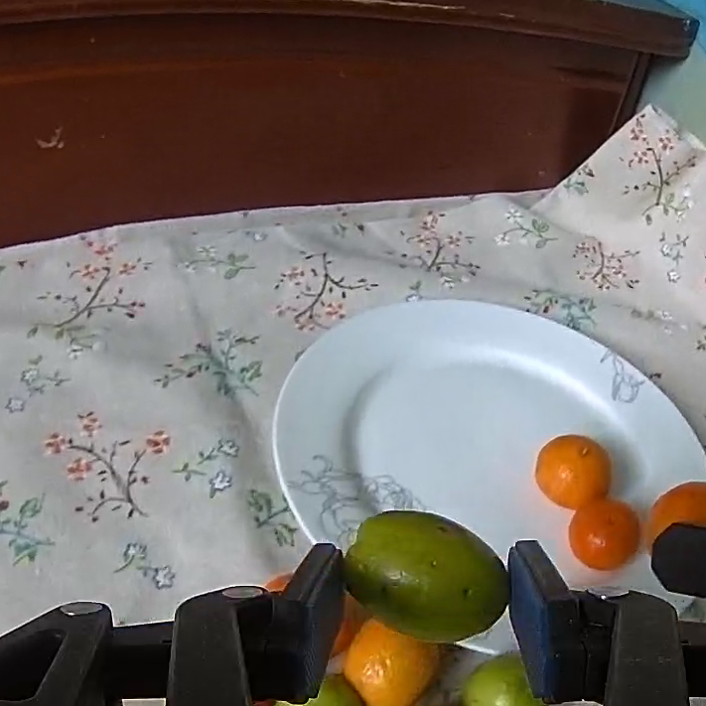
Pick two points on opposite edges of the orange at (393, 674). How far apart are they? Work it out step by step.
Physical span ≈ 2.8 cm
Endpoints: (345, 654), (426, 688)
Span in pixels = √((426 − 345)² + (688 − 654)²) = 88 px
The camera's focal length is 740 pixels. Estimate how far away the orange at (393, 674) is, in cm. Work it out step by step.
Distance from the camera = focal length × physical span ÷ span in pixels = 740 × 2.8 ÷ 88 = 23.5 cm
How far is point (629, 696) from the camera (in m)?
0.076
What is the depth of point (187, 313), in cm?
35.9
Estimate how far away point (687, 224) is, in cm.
46.6
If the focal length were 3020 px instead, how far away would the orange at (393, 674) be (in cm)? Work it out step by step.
Distance from the camera = focal length × physical span ÷ span in pixels = 3020 × 2.8 ÷ 88 = 96.1 cm
